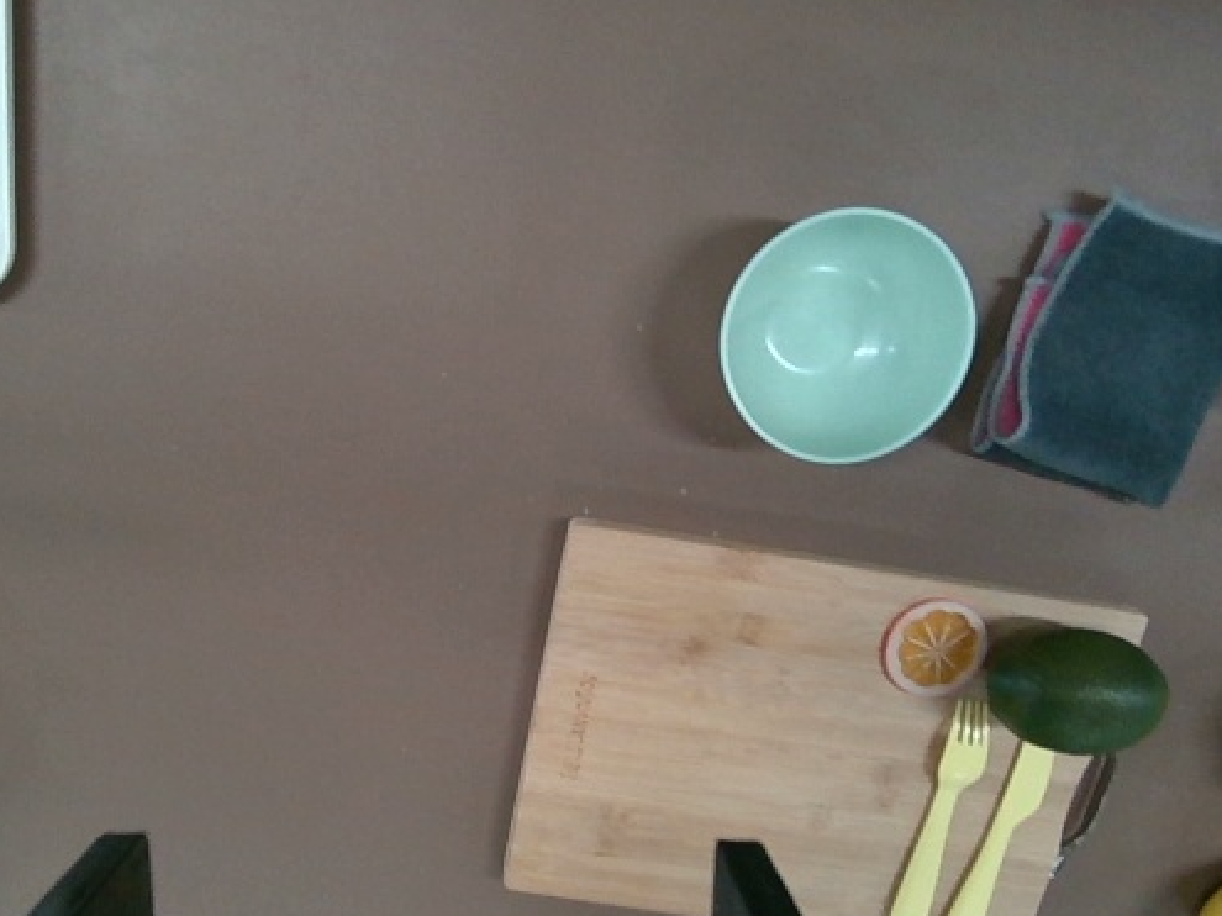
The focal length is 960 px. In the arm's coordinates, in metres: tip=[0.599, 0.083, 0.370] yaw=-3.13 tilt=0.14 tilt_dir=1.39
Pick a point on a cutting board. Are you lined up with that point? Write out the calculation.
Cutting board: pixel (714, 697)
Going straight down, the gripper lands at: (496, 452)
Gap right in the picture ~ 0.123 m
Gap up in the picture ~ -0.140 m
Picture right, in the arm's axes = (cos(yaw), sin(yaw)) = (cos(-3.13), sin(-3.13)) = (-1.000, -0.012)
Picture up, in the arm's axes = (-sin(yaw), cos(yaw)) = (0.012, -1.000)
Move = gap right * picture right + gap up * picture up = 0.123 * (-1.000, -0.012) + (-0.140) * (0.012, -1.000) = (-0.125, 0.139) m
Goal = tip + move = (0.599, 0.083) + (-0.125, 0.139) = (0.474, 0.222) m
Length of the move = sqrt((-0.125)**2 + 0.139**2) = 0.187 m
Lined up (within 0.02 m)? 0.187 >= 0.02, so no
